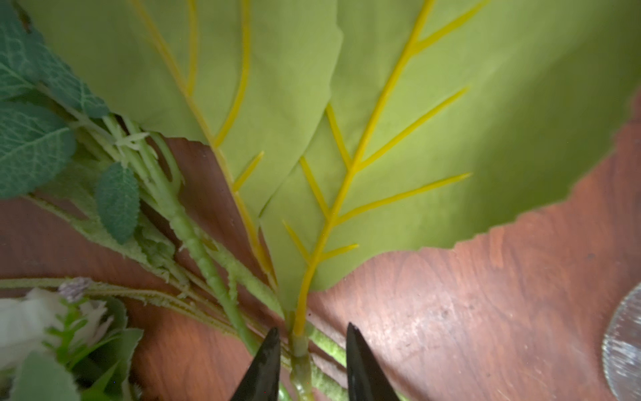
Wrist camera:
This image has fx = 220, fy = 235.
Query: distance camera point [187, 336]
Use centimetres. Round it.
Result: The depth is 12 cm.
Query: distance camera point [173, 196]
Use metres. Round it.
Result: It's about 0.09 m away.
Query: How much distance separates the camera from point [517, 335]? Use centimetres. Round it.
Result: Point [517, 335] sits about 13 cm away.
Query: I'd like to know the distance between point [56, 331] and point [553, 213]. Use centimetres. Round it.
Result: Roughly 24 cm in a straight line.
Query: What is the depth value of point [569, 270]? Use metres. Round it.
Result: It's roughly 0.13 m from the lens.
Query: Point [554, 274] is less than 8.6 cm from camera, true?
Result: no
